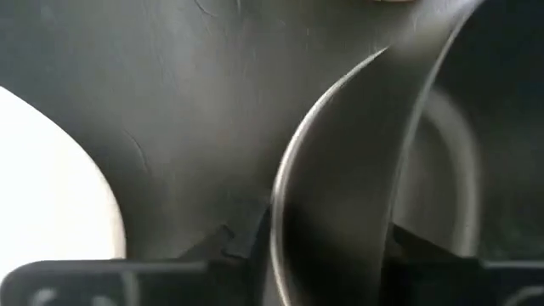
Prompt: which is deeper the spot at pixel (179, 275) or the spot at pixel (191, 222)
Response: The spot at pixel (191, 222).

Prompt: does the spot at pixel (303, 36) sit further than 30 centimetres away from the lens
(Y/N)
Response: N.

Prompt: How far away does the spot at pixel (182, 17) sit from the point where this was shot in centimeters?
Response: 15.7 centimetres.

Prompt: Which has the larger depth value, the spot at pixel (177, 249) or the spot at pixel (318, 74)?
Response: The spot at pixel (318, 74).

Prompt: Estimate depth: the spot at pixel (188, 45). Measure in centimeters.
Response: 15.6 centimetres.

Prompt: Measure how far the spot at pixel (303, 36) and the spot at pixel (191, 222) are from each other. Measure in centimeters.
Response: 12.9 centimetres.

